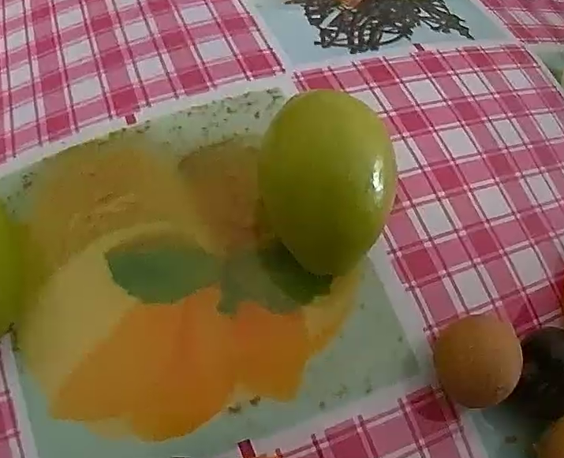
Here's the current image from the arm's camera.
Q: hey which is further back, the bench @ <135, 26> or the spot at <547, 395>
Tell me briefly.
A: The bench @ <135, 26>, I'd say.
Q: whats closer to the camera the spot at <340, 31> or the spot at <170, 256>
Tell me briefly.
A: The spot at <170, 256>, it seems.
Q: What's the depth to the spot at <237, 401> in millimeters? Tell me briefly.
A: I'd say 128 mm.
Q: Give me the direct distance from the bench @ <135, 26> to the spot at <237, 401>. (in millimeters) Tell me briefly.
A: It comes to 163 mm.
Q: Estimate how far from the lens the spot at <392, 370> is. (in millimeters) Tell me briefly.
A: Somewhere near 135 mm.
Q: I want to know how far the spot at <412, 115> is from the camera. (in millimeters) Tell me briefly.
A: Close to 181 mm.
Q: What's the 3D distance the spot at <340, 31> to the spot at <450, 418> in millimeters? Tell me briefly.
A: Close to 162 mm.
